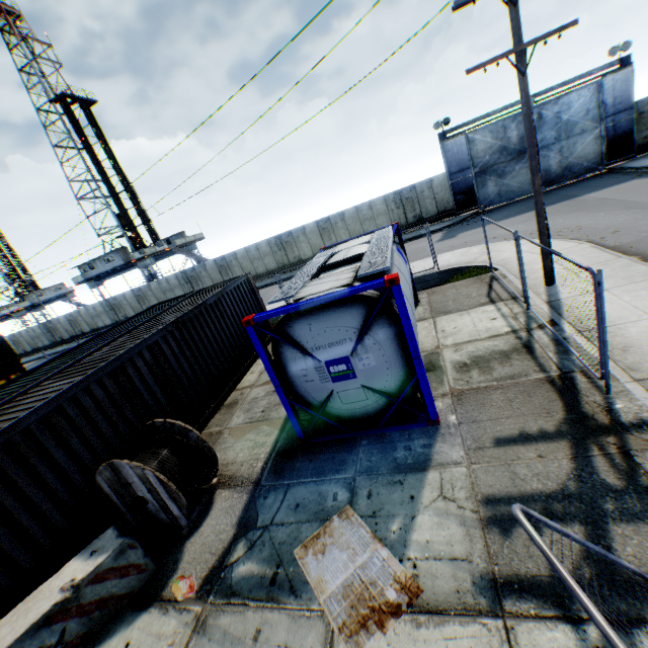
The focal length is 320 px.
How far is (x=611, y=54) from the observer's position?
20.4 m

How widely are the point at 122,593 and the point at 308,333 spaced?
16.4 feet

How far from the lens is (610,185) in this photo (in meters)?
18.4

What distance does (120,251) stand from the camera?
3809cm

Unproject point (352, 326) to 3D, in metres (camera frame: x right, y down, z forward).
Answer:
(0.51, 0.05, 5.77)

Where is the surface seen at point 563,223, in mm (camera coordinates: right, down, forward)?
(11219, -4720, 15180)

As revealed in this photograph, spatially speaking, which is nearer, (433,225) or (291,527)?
(291,527)

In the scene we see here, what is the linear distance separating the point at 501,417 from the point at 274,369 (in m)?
4.28

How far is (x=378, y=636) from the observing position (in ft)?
11.8

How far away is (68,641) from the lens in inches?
179

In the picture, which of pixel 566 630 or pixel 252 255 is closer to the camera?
pixel 566 630

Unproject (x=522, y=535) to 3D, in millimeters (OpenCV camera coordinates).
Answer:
(2448, 2597, 3986)

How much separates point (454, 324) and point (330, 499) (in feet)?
20.5

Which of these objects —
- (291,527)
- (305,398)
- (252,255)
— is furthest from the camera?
(252,255)

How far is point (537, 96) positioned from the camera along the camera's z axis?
22016mm

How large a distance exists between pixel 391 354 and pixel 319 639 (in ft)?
13.0

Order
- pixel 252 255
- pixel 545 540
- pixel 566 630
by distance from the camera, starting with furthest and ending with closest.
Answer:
pixel 252 255 → pixel 545 540 → pixel 566 630

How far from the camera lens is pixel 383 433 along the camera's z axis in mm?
6441

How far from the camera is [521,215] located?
19.4 m

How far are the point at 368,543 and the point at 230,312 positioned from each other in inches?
352

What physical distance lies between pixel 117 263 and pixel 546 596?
148ft

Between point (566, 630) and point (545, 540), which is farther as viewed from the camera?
point (545, 540)

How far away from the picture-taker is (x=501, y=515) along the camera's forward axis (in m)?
4.27
